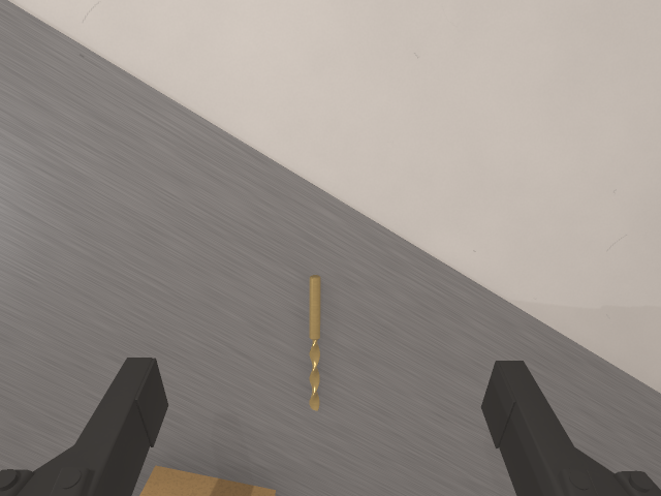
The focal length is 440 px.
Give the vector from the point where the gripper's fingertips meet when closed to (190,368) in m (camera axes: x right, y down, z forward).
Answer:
(-0.060, 0.008, 0.046)

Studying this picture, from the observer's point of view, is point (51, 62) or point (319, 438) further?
point (319, 438)

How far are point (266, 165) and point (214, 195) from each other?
0.080 feet

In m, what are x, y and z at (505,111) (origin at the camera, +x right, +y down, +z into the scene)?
(0.068, -0.053, 0.170)

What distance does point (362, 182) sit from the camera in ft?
0.575

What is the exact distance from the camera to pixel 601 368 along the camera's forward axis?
19.5 centimetres

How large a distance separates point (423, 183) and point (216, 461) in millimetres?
158

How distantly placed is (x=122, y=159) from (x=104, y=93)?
25 mm

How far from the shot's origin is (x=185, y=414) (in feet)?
0.648

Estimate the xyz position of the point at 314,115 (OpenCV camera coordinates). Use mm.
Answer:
(-6, -52, 169)

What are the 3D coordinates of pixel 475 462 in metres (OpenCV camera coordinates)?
(0.069, 0.101, 0.206)

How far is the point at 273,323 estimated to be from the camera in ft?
0.616

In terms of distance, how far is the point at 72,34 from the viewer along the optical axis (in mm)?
161

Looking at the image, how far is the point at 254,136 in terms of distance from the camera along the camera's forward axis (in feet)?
0.559

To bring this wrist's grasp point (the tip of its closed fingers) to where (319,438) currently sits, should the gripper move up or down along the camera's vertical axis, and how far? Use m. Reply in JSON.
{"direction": "down", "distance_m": 0.043}

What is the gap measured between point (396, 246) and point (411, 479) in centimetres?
11.5

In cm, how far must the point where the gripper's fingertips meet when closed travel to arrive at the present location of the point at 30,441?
15.2

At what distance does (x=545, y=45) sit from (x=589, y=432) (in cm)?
17.1

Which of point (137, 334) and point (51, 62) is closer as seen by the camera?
point (51, 62)

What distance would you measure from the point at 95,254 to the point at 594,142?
207mm

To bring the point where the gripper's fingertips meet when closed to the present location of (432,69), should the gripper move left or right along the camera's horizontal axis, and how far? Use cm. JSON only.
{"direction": "right", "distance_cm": 4.0}

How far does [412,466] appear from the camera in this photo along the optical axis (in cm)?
20.6

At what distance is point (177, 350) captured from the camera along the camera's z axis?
190mm

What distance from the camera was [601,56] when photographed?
166mm
